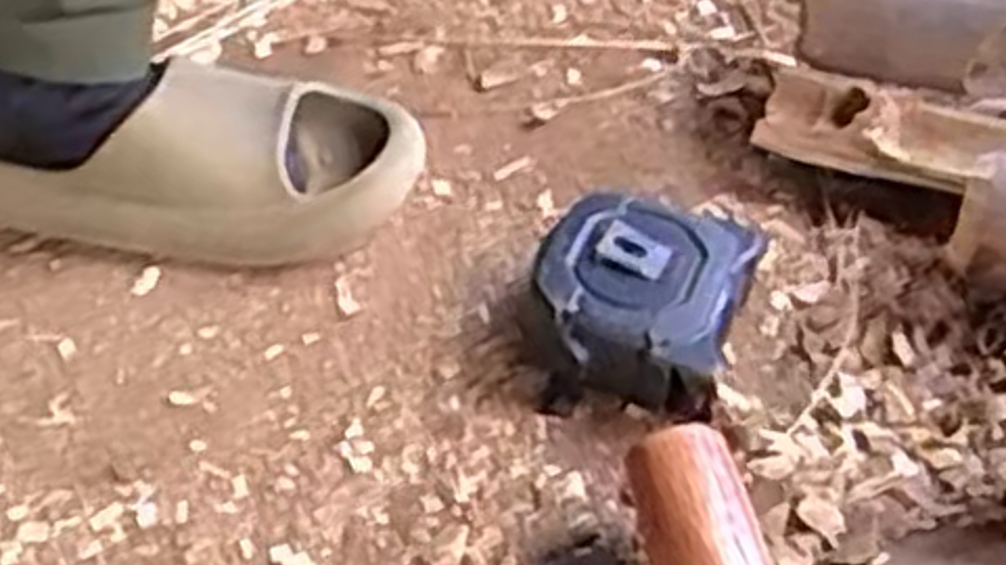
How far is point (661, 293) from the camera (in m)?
0.52
